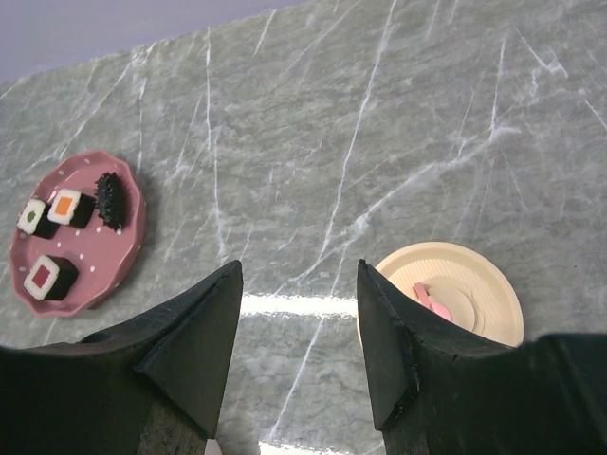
- camera range to the pink plate near <100, 271> (centimetres): 40
- the pink plate near <100, 271> → the spot at <538, 182> length (centimetres): 43
- the spot at <538, 182> depth estimate (centimetres): 29
- the spot at <257, 309> camera range (centimetres): 34
- more remote of the spot at <271, 163> and the spot at <87, 38>: spot at <87, 38>
- Euclidean the spot at <505, 250>–the spot at <257, 309> (centimetres): 21
